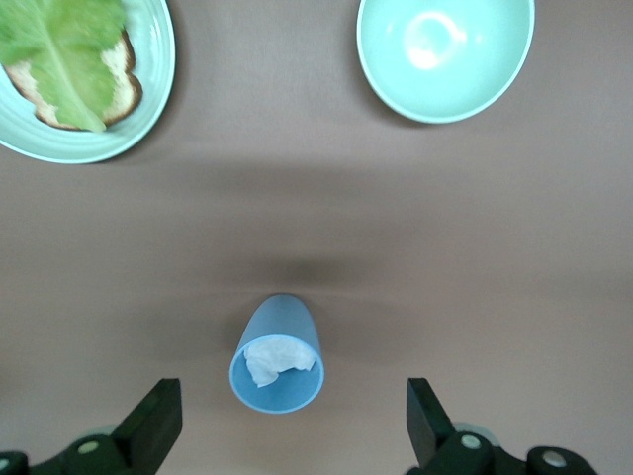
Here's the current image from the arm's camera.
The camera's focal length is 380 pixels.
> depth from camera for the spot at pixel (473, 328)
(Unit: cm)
approximately 43.5cm
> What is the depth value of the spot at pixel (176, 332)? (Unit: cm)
approximately 42.0cm
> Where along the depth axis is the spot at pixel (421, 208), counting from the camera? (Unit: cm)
approximately 38.7cm
